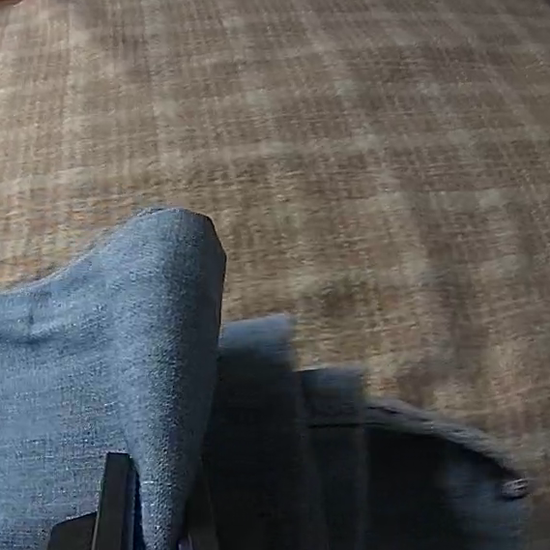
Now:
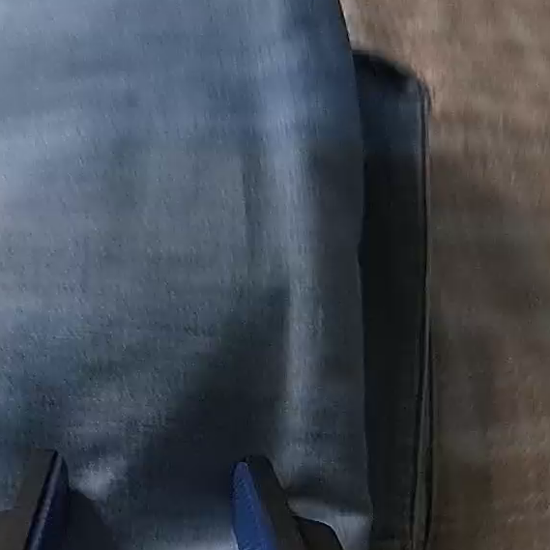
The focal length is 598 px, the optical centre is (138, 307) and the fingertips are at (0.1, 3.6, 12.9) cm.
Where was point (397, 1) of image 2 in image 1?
[468, 233]
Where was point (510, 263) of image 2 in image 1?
out of view
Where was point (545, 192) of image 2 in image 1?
out of view
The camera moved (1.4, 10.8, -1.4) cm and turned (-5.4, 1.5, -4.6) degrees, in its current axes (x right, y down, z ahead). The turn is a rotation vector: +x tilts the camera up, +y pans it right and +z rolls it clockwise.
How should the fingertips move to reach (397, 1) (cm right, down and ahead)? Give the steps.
Match in image 1: (468, 233)
Lens distortion: too large to triangulate
Depth ≈ 24.4 cm
Right of the camera ≈ 12.6 cm
Down from the camera ≈ -14.9 cm
From the fingertips = (right, down, depth) - fingertips = (12.6, -14.9, 24.4) - (0.1, 3.6, 12.9) = (12.5, -18.5, 11.5) cm
Would the fingertips close on that exact spot? no
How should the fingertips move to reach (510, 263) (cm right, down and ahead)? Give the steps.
Match in image 1: out of view, so can't triangulate
Depth ≈ 17.4 cm
Right of the camera ≈ 12.6 cm
Down from the camera ≈ -1.5 cm
From the fingertips = (right, down, depth) - fingertips = (12.6, -1.5, 17.4) - (0.1, 3.6, 12.9) = (12.5, -5.1, 4.5) cm
Would the fingertips close on that exact spot? no
